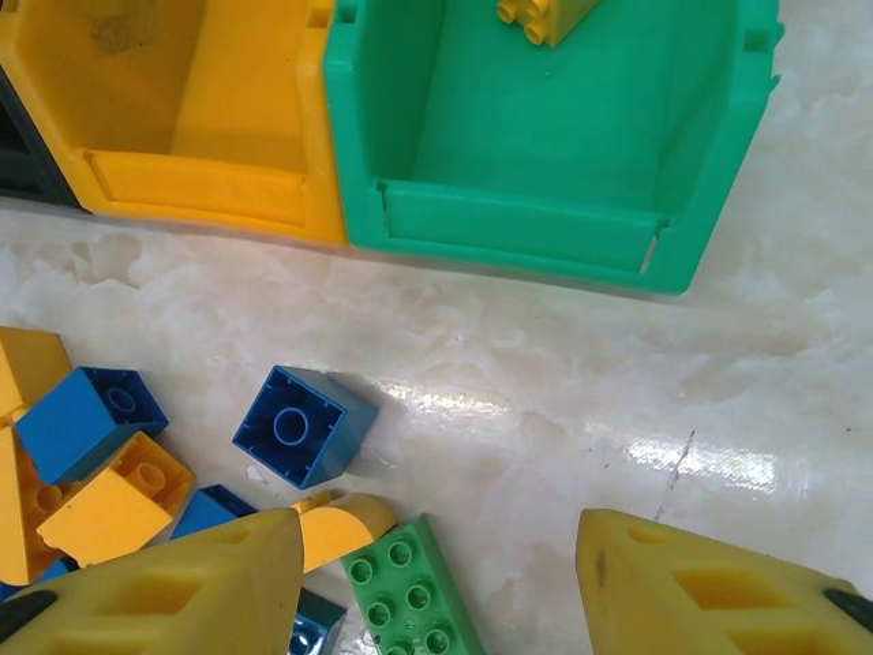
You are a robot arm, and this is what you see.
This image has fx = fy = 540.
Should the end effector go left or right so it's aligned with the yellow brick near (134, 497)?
left
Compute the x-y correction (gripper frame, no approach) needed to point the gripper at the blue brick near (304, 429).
left by 1.9 inches, then down by 1.6 inches
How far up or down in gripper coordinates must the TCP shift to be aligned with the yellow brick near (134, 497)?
down by 2.8 inches
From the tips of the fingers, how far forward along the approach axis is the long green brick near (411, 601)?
2.4 inches
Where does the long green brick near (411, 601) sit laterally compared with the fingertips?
left by 0.4 inches
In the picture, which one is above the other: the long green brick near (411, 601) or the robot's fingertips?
the robot's fingertips
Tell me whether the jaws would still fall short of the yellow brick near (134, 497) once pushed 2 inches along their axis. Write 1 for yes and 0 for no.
1
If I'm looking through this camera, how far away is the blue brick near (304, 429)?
7.5 inches
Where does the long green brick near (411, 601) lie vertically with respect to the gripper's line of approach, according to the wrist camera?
down by 3.8 inches
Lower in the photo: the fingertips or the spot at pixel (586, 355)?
the fingertips
